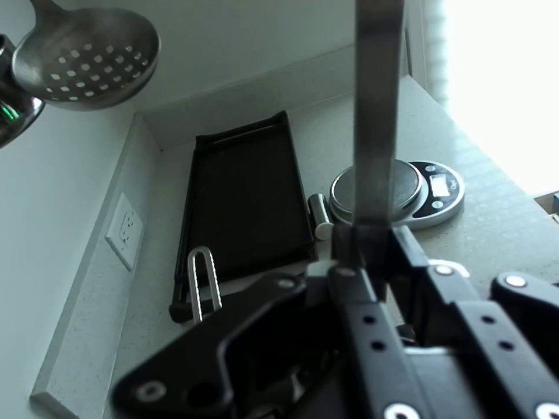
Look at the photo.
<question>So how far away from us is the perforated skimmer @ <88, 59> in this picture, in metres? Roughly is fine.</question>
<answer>0.24 metres</answer>
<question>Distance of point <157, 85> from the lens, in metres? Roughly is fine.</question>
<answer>0.98 metres</answer>
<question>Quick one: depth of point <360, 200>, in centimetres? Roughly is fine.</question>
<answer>15 centimetres</answer>
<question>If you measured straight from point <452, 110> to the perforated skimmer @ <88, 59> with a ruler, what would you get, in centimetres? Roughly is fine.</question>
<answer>111 centimetres</answer>
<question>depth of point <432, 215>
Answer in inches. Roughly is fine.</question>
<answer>24 inches</answer>
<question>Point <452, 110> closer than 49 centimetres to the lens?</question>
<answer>No</answer>
